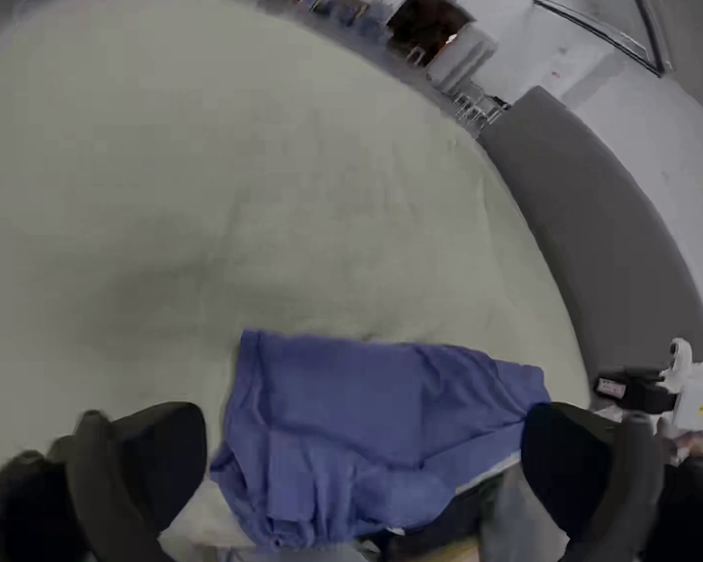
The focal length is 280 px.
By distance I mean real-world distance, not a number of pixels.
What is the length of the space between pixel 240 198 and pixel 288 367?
19.4 cm

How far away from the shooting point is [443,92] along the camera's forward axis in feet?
17.50

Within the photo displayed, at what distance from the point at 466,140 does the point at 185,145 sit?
1.29 meters

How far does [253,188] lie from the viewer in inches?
12.21

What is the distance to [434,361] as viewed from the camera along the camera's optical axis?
0.31 metres

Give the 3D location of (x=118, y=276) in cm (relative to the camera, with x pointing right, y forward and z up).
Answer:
(-19.2, 18.2, 0.1)

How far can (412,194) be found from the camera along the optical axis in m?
0.53

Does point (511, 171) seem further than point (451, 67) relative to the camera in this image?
No

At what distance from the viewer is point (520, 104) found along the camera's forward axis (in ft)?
3.70

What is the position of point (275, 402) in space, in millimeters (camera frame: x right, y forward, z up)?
(-57, 197, -92)

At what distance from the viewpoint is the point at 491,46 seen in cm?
415.7

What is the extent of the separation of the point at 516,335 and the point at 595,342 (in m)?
0.56

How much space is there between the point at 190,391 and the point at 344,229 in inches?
10.34

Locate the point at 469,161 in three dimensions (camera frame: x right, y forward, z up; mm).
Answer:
(457, 967, 463)

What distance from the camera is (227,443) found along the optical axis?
176mm

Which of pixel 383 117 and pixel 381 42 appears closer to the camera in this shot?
pixel 383 117

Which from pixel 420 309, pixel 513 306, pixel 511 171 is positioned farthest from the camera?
pixel 511 171

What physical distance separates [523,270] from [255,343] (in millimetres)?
776

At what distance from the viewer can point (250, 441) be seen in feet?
0.58

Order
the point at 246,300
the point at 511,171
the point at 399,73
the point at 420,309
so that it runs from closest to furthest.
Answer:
the point at 246,300 < the point at 420,309 < the point at 511,171 < the point at 399,73

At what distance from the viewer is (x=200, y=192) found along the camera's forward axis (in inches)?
10.46

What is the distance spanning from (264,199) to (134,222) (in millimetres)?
150

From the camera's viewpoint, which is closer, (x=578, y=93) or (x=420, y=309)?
(x=420, y=309)
